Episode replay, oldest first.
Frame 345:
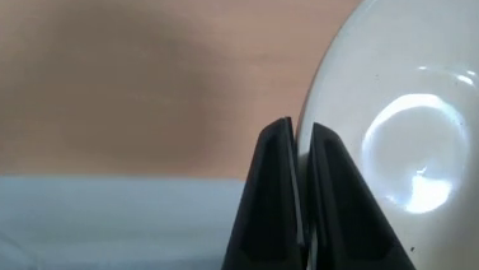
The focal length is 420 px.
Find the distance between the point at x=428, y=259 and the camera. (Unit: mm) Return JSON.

{"answer_mm": 162}

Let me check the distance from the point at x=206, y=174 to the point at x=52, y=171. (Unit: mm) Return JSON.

{"answer_mm": 96}

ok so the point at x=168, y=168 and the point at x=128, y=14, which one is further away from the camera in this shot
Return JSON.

{"answer": "point at x=128, y=14"}

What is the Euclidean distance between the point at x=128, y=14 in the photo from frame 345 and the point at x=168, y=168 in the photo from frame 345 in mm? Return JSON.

{"answer_mm": 126}

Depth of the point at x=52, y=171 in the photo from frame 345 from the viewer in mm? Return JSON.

{"answer_mm": 261}

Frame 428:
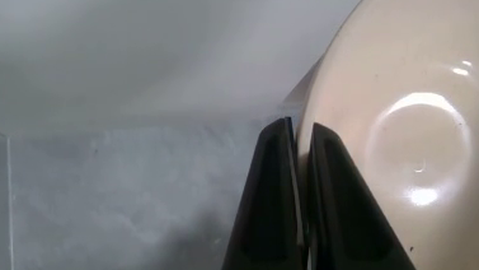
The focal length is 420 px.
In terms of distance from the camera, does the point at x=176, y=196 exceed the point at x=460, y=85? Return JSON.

{"answer": true}

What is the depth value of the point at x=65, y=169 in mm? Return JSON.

{"answer_mm": 731}

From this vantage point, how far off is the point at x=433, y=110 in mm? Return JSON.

{"answer_mm": 168}

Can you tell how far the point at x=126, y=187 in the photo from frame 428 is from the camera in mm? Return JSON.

{"answer_mm": 742}

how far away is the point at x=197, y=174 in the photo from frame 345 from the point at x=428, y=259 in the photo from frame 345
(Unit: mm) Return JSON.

{"answer_mm": 166}

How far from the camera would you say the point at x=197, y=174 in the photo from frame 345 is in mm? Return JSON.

{"answer_mm": 287}

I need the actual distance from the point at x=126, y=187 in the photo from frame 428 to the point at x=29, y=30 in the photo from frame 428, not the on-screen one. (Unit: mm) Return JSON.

{"answer_mm": 457}

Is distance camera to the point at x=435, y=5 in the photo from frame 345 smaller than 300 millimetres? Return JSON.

{"answer": true}

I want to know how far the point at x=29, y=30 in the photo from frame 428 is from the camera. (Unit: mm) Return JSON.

{"answer_mm": 320}

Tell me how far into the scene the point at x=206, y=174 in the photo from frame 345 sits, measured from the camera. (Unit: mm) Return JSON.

{"answer_mm": 288}

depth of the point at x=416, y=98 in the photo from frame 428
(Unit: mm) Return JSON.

{"answer_mm": 166}

